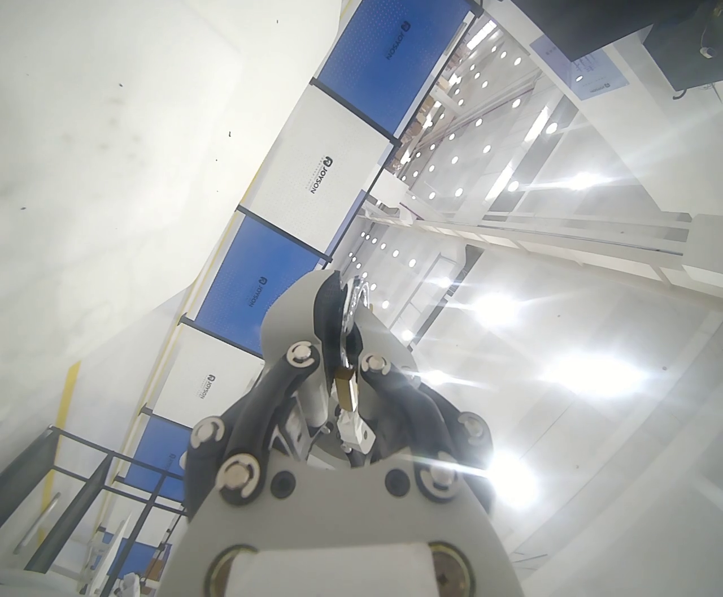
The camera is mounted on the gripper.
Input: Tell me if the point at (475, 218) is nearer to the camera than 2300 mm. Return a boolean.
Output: false
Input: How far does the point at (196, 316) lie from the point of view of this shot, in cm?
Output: 332.8 cm or so.
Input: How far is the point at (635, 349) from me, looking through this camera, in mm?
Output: 3711 mm.
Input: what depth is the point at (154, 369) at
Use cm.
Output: 342.3 cm or so.
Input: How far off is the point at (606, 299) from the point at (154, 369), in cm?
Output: Approximately 664.5 cm.
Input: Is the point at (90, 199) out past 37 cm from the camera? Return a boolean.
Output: false
